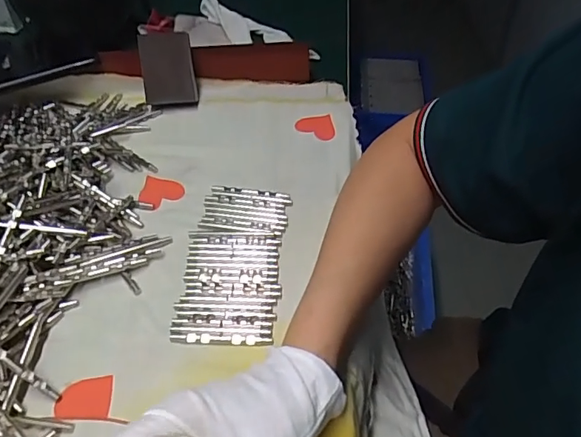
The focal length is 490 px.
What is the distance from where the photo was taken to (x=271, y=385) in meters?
0.251

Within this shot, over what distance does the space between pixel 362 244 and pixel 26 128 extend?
341mm

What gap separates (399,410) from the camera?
38.3 centimetres

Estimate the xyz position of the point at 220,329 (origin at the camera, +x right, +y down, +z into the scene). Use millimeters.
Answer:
(-48, 75, 334)

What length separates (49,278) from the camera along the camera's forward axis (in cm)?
34.5

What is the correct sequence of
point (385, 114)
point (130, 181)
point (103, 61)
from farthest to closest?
1. point (385, 114)
2. point (103, 61)
3. point (130, 181)

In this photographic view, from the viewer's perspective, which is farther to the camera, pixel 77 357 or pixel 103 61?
pixel 103 61

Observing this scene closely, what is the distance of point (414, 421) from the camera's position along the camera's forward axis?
38.2 cm

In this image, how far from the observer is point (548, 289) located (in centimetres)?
26.6

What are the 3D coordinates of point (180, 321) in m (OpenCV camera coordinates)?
(-0.076, 0.071, 0.340)

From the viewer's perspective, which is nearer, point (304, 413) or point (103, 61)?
point (304, 413)

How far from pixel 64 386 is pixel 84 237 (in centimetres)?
11.0

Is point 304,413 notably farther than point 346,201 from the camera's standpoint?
No

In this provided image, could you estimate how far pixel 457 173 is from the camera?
30.1cm

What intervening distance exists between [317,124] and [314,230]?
139 mm

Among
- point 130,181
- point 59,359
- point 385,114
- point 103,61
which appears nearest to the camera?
point 59,359

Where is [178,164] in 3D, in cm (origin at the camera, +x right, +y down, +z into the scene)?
(-10.3, -5.0, 45.2)

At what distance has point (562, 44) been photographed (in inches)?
10.26

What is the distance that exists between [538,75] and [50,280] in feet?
1.101

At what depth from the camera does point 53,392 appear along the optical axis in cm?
30.9

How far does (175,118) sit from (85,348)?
0.255 metres

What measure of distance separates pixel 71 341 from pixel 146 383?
2.49 inches

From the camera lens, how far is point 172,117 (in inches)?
19.82
